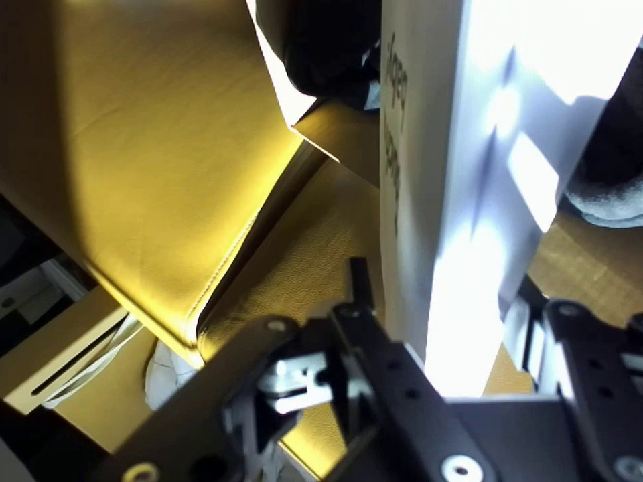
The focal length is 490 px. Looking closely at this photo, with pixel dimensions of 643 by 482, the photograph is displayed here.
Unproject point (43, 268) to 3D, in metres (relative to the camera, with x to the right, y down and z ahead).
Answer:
(-1.303, 0.131, 2.372)

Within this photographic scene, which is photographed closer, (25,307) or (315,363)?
(315,363)

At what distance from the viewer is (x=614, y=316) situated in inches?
11.77

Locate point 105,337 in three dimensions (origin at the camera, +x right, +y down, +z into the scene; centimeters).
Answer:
(-33.5, 15.1, 77.9)

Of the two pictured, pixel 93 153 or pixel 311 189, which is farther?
pixel 93 153

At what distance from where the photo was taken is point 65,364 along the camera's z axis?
74.1cm

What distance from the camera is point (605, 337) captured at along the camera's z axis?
0.11m

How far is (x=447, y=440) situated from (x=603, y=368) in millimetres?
42

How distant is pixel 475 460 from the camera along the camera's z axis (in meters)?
0.07

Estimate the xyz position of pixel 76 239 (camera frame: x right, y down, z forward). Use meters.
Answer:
(-0.254, -0.002, 0.522)

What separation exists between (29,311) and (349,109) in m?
2.69

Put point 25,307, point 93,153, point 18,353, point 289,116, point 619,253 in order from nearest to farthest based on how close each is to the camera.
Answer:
point 619,253
point 289,116
point 93,153
point 18,353
point 25,307

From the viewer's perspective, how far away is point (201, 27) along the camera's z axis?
54.1 centimetres

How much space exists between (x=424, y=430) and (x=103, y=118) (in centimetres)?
54.9

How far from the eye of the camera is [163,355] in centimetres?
89.4

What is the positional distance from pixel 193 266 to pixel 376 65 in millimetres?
247

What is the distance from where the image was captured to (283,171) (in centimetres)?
47.6

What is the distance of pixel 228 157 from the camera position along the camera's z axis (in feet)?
1.59

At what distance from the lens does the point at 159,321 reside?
1.593 feet

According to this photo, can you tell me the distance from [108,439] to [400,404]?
1011 mm

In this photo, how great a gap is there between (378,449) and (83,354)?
783mm

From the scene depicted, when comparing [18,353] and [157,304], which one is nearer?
[157,304]

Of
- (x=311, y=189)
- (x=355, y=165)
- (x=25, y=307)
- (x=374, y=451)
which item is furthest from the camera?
(x=25, y=307)
